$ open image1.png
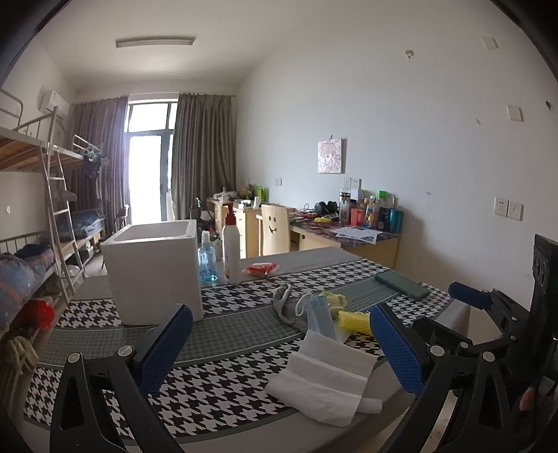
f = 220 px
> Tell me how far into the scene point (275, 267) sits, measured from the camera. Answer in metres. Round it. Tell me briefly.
In camera coordinates, point (275, 267) has a depth of 0.6 m.
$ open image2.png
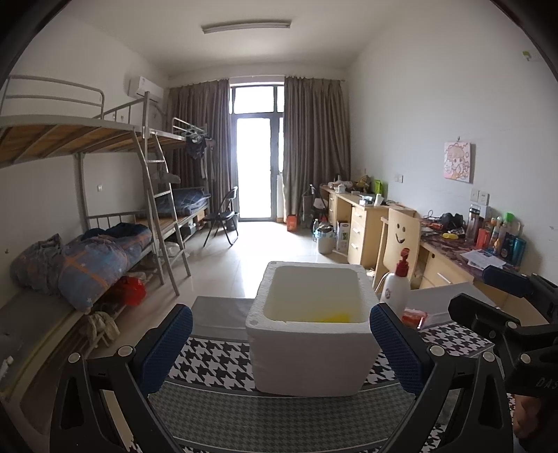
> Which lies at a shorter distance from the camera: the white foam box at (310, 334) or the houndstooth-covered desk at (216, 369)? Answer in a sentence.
Of the white foam box at (310, 334) and the houndstooth-covered desk at (216, 369), nearest the camera position is the white foam box.
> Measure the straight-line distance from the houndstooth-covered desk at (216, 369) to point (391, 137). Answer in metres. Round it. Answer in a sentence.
The direct distance between the houndstooth-covered desk at (216, 369) and point (391, 137) works out to 2.7 m.
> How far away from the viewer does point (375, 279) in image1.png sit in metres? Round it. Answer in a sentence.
Point (375, 279) in image1.png has a depth from the camera of 0.6 m.
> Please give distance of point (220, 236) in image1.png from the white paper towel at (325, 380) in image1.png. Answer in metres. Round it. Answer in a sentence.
The Euclidean distance from point (220, 236) in image1.png to the white paper towel at (325, 380) in image1.png measures 2.7 m.
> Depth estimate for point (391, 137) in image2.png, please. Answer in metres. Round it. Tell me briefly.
The depth of point (391, 137) in image2.png is 2.1 m.
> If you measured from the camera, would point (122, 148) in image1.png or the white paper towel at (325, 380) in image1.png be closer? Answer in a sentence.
Between point (122, 148) in image1.png and the white paper towel at (325, 380) in image1.png, the one closer to the camera is the white paper towel at (325, 380) in image1.png.
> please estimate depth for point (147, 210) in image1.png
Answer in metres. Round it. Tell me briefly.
Point (147, 210) in image1.png sits 3.3 m from the camera.
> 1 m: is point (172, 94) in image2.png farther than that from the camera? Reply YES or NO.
YES
